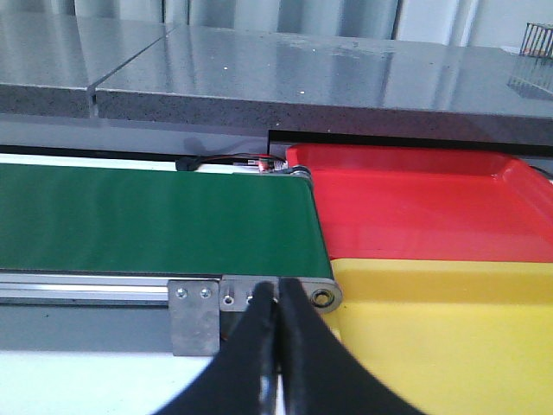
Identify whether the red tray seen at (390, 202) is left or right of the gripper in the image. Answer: Right!
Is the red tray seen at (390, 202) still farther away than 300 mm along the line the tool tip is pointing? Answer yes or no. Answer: yes
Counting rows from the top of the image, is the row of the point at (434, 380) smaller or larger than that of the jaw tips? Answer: Larger
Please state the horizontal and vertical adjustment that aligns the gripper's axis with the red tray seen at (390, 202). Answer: 145 mm right and 120 mm down
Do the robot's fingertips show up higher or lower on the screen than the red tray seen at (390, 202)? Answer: Lower
